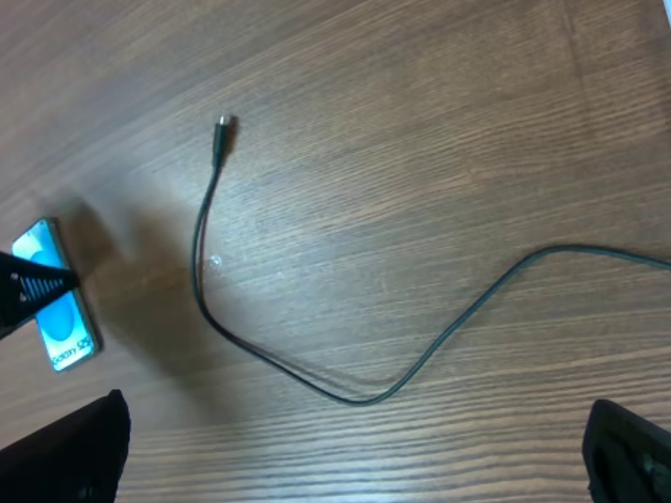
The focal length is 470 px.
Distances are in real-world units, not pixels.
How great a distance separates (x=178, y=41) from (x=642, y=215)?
0.373 meters

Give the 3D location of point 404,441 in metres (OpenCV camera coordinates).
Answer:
(0.049, 0.134, 0.333)

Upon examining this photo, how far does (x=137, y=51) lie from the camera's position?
42.1cm

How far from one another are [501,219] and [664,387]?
134 mm

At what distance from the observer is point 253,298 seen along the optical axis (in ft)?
1.252

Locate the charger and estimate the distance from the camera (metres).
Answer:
(362, 403), 0.345 metres

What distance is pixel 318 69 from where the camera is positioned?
0.346 meters

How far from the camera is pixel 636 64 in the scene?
0.852ft

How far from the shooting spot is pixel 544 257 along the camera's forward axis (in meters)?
0.286

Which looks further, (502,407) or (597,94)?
(502,407)

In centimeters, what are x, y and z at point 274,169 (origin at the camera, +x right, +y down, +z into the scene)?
(-4.6, -6.3, 36.7)

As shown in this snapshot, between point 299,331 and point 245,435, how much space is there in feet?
0.344

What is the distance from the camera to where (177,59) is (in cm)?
40.2

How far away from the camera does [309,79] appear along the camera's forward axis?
1.147ft

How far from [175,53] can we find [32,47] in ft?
0.616

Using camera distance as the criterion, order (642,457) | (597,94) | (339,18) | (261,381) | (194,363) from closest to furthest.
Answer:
(642,457) → (597,94) → (339,18) → (261,381) → (194,363)

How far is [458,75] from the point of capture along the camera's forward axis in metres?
0.303

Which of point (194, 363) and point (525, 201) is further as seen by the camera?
point (194, 363)
